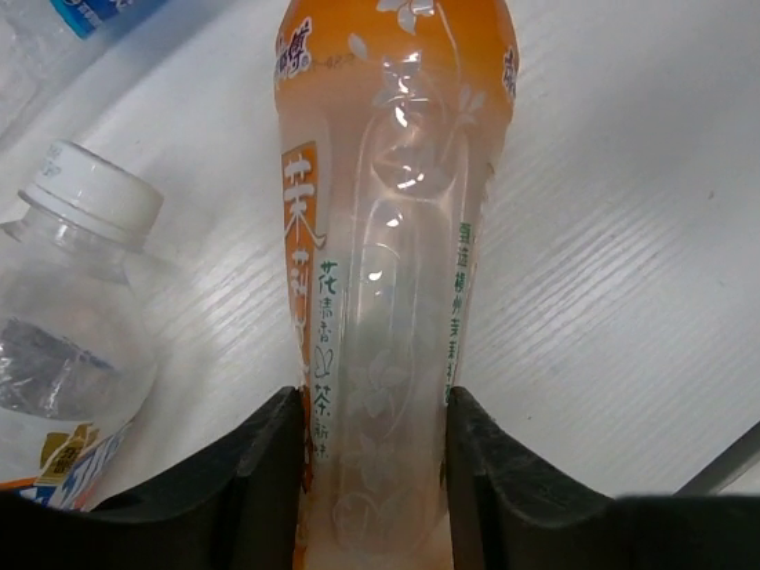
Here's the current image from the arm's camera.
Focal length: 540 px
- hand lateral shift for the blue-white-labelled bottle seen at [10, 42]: left: 11.7 centimeters
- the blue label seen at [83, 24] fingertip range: 12.3 centimeters
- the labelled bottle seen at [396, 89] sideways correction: right: 0.6 centimeters
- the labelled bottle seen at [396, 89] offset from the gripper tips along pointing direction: 3.3 centimeters
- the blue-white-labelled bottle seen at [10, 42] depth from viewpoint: 17.0 centimeters
